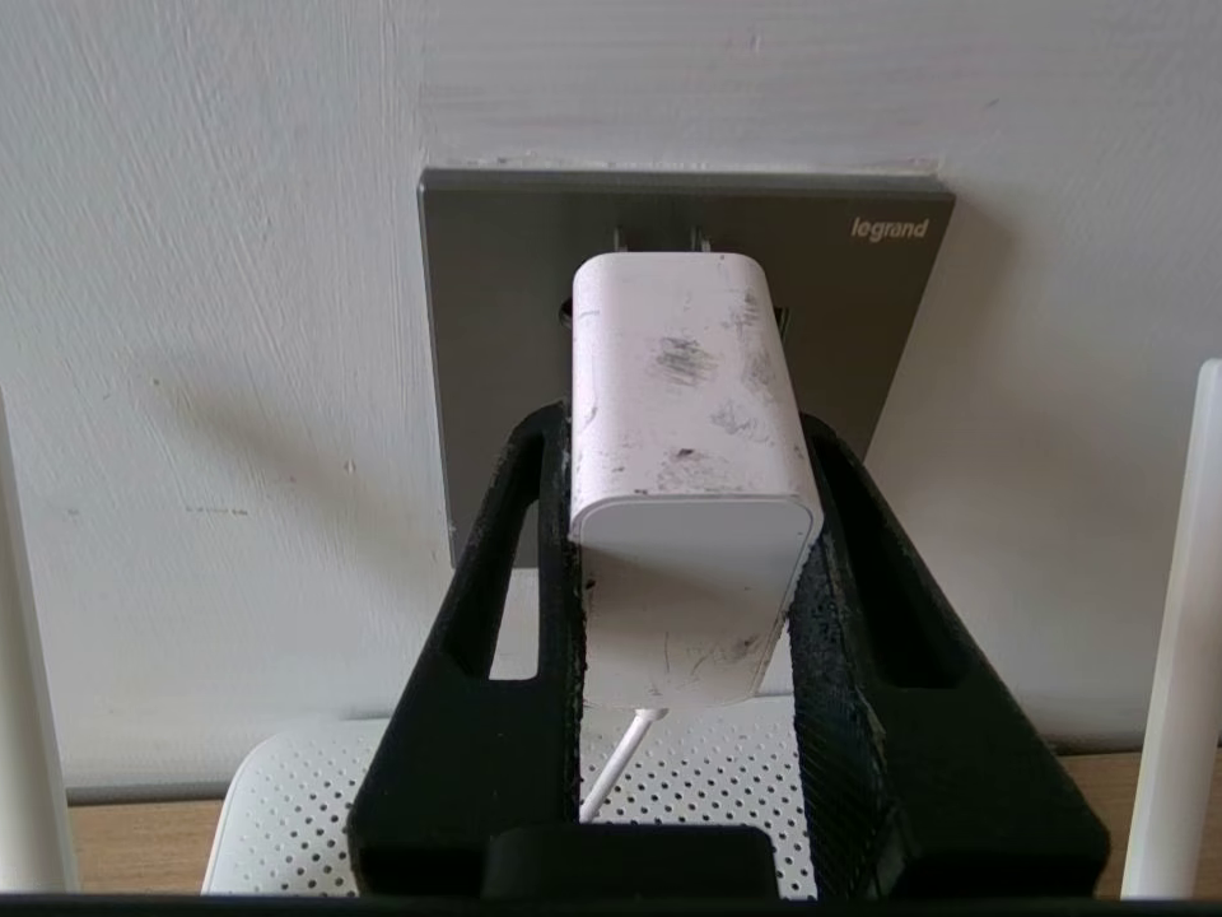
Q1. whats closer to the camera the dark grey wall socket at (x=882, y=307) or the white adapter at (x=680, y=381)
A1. white adapter

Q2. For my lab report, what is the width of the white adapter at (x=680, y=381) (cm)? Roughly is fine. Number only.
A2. 3

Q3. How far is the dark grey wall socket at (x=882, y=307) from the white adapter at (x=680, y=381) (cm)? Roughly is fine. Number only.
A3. 6

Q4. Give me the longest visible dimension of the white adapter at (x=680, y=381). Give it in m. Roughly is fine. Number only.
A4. 0.07

